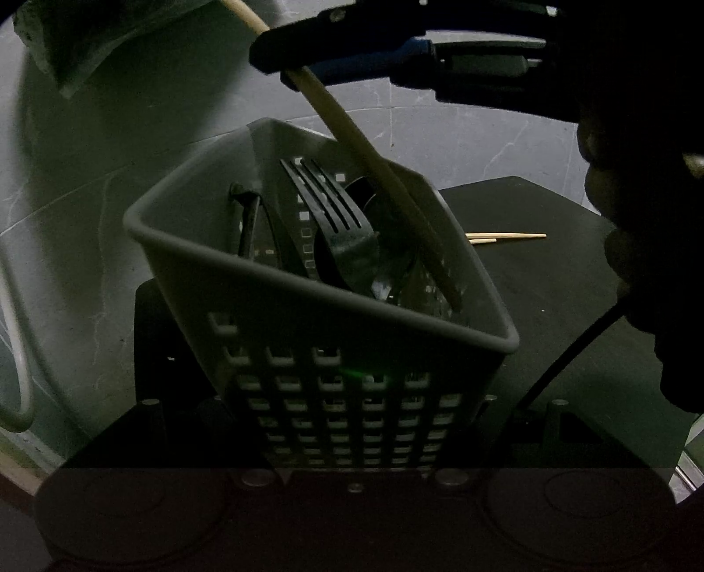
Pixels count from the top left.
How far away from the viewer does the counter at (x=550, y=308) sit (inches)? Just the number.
11.2

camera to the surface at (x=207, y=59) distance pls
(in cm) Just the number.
25.0

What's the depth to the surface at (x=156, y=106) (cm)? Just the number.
25.2

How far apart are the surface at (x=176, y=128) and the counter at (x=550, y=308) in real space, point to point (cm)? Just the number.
42.6

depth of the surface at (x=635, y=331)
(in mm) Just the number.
251

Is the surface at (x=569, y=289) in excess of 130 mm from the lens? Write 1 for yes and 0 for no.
1

